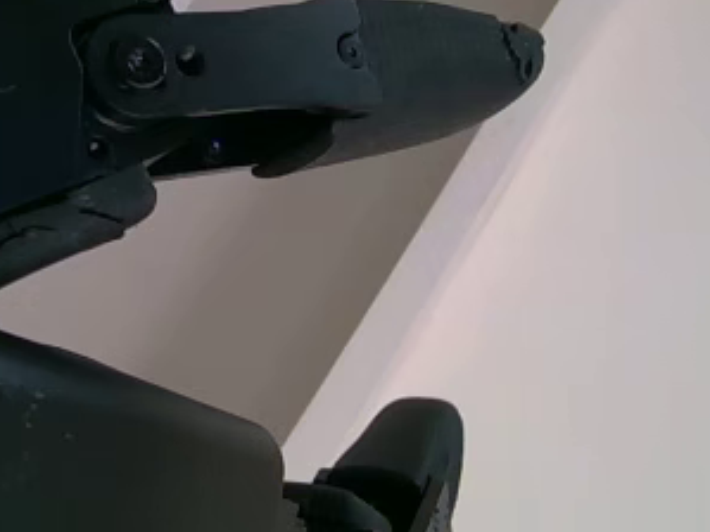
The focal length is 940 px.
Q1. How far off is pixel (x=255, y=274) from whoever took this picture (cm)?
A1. 106.4 cm

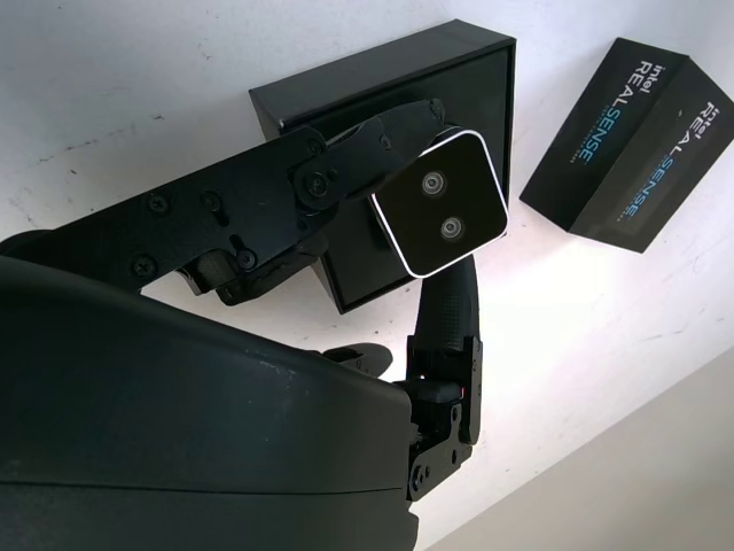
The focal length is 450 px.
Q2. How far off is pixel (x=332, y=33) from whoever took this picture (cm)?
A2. 15.8 cm

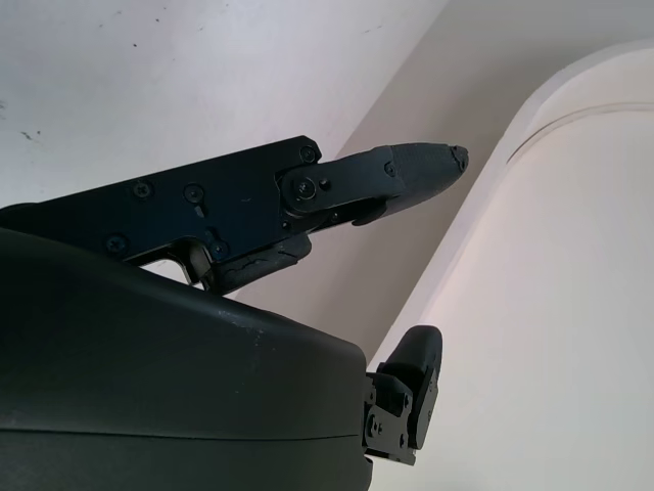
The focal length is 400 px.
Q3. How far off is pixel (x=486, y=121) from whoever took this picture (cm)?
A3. 110.9 cm

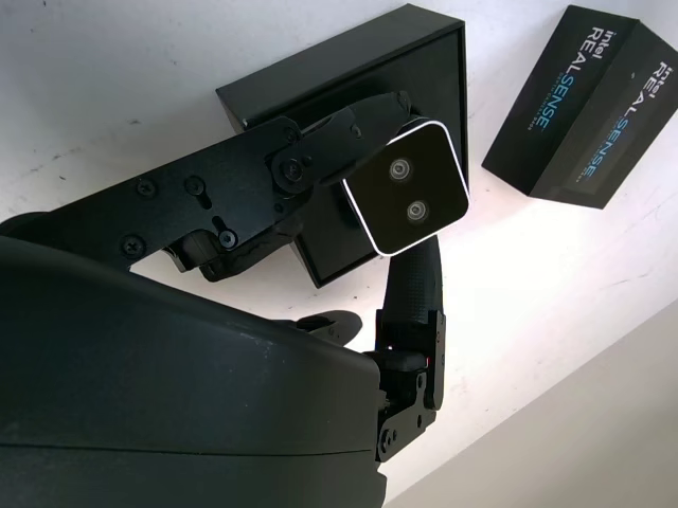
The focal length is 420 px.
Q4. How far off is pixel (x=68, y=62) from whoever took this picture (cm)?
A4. 13.0 cm

